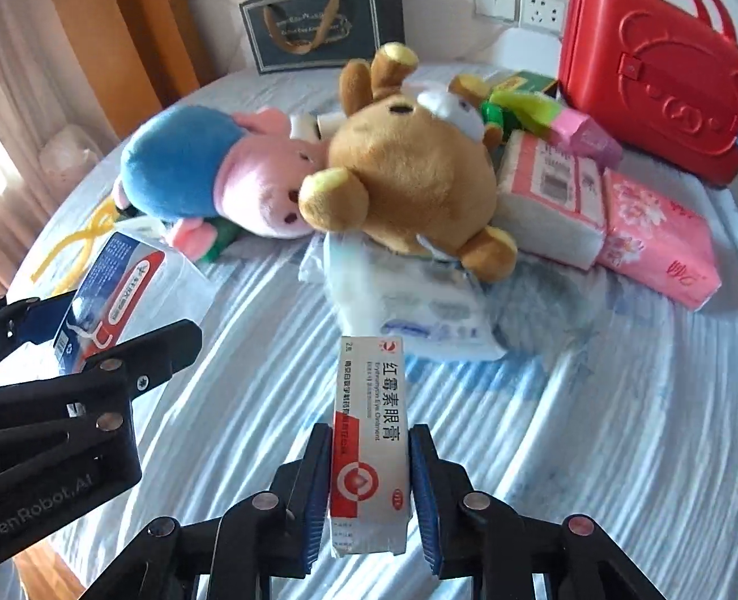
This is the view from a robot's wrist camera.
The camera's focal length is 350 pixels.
For this image, determine the depth of the striped worktop at (604,438). In cm, please. Round it. Digits only.
Answer:
17
distance camera the floss pick case at (114,295)
In cm, please. Round it. Digits only.
Answer:
11
Would you say the tissue packs at (655,228) sits under 9cm away from the camera?
Answer:
Nope.
Need the farther of the red-and-white ointment box at (370,438) and the spot at (170,175) from the camera.
Answer:
spot at (170,175)
At what distance from the camera does the spot at (570,356) appear? In cm, please. Round it. Digits only.
Answer:
20
The spot at (300,467) or the spot at (475,53), which one's closer?
Answer:
spot at (300,467)
From this vantage point, how far off is the spot at (662,292)? In cm, please. Round it. Digits only.
Answer:
21
Which is closest to the camera between the spot at (233,215) and the spot at (579,426)?
Answer:
spot at (579,426)
